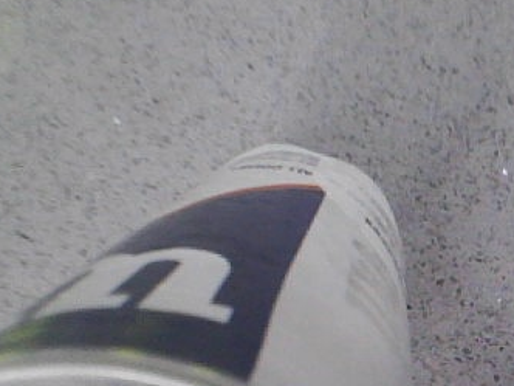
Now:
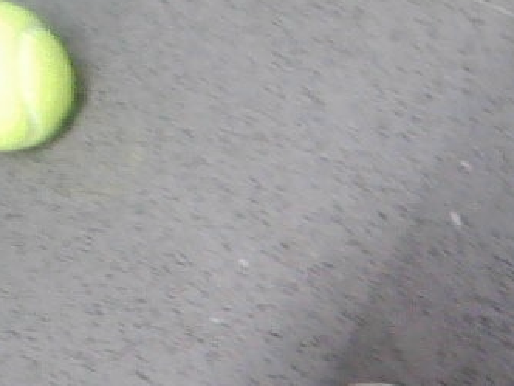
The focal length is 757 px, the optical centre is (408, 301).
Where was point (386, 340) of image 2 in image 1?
hidden
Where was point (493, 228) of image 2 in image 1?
[355, 71]
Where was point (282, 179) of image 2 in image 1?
[151, 38]
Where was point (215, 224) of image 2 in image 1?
[87, 85]
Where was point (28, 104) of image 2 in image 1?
out of view
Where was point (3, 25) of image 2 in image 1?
out of view
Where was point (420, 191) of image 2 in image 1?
[285, 41]
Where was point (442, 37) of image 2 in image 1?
out of view
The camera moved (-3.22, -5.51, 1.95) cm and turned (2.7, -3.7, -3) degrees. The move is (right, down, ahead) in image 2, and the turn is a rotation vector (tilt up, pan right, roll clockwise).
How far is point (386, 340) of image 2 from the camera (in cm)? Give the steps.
In image 1: hidden, so can't triangulate
Estimated depth ≈ 31.8 cm
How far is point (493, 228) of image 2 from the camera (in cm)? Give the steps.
In image 1: (355, 71)
Lens distortion: small
Without the rotation = (355, 71) rotated by (-2.7, 3.7, 3) degrees = (415, 109)
Disparity in y = 109 − 228 = -119 px
Pixels from centre = 109 − 301 = -192 px
Depth = (focal length × move down − pixels from centre × move ahead) ÷ disparity = (757 × (-5.51) − (-192) × 1.95) ÷ (-119) = (-4171.07 − (-374.4)) ÷ (-119) = -3796.67 ÷ (-119) = 31.9 cm
